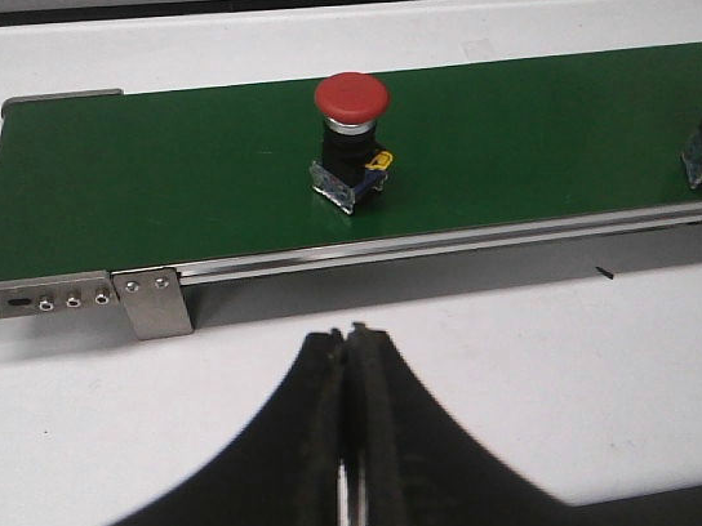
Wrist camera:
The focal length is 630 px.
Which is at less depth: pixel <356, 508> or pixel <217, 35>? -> Pixel <356, 508>.
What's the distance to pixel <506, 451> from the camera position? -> 14.3 inches.
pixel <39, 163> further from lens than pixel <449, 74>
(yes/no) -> No.
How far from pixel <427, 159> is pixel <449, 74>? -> 3.6 inches.
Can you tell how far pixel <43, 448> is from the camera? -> 14.0 inches.
